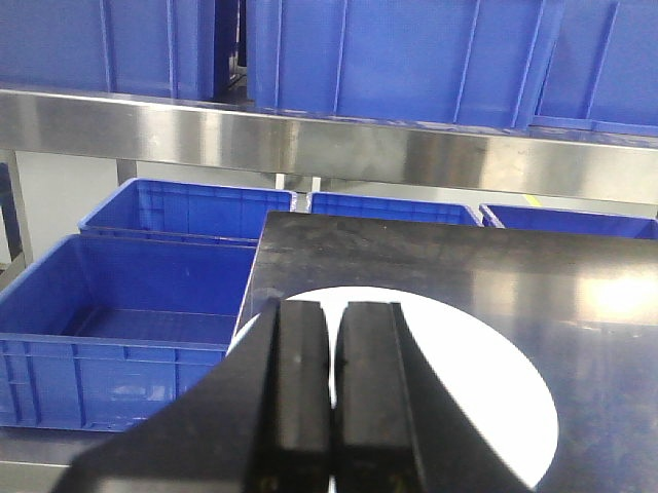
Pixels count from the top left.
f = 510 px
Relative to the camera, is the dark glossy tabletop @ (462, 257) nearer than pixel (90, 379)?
Yes.
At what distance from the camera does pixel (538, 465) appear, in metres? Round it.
About 0.24 metres.
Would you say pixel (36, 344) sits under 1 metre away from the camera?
Yes.
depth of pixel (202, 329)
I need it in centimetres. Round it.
Somewhere near 102 centimetres.
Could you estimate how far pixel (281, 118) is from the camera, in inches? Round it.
Roughly 19 inches.
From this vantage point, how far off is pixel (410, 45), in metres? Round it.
The depth is 0.53 metres.
